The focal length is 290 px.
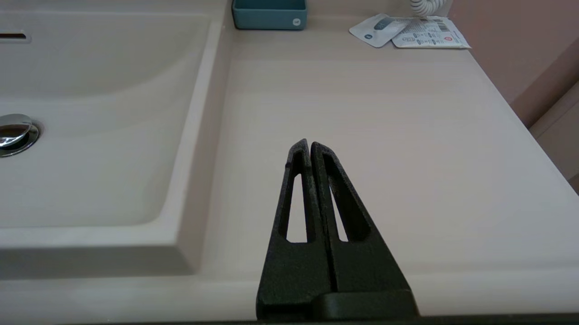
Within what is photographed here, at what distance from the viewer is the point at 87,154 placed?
36.1 centimetres

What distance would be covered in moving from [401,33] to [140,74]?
405 millimetres

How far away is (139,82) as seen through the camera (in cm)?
42.5

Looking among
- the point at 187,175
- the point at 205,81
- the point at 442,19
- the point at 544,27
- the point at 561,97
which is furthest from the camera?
the point at 561,97

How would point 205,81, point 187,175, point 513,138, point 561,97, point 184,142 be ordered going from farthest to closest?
point 561,97 → point 513,138 → point 205,81 → point 184,142 → point 187,175

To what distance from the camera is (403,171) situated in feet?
1.011

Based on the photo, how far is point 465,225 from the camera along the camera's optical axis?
0.892 feet

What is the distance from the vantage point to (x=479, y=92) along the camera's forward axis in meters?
0.391

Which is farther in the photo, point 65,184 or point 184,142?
point 65,184

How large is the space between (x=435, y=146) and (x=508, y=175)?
0.079 meters

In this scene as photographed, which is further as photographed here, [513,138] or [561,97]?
[561,97]

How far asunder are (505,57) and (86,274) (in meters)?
0.764

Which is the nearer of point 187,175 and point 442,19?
point 187,175

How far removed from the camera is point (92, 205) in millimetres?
306

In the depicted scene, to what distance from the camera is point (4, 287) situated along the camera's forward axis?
0.744 ft

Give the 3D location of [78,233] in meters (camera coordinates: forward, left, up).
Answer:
(0.202, 0.151, -0.048)

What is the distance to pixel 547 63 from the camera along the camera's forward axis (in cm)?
60.2

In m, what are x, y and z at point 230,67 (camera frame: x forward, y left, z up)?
(0.407, 0.086, 0.138)

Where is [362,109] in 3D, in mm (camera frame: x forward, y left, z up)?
(363, -89, 69)

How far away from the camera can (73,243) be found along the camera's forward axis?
197 millimetres

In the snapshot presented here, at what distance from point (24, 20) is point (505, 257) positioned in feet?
2.036

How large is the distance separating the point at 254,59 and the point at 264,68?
27mm

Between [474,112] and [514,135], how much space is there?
0.052 metres
